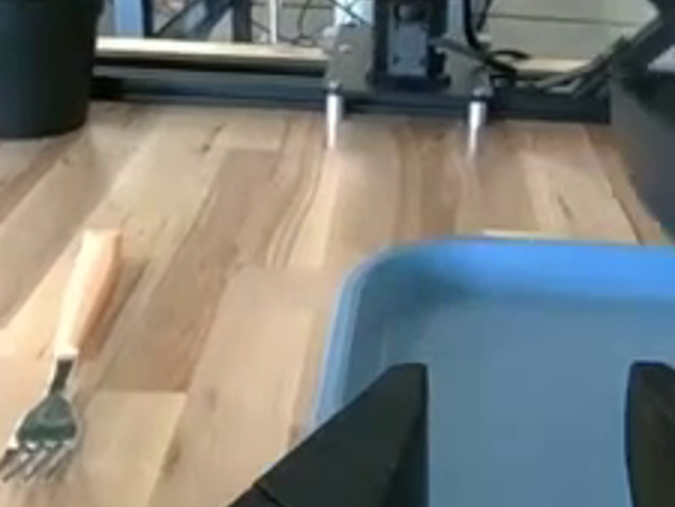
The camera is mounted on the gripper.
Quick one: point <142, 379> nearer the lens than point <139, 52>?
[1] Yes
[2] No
1
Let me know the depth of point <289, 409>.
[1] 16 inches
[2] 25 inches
1
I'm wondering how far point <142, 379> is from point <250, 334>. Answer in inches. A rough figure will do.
2 inches
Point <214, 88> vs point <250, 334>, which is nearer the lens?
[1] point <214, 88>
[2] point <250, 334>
2
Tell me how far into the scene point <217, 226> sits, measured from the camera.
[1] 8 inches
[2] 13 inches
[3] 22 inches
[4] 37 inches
3
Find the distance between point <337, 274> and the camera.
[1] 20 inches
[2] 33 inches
1
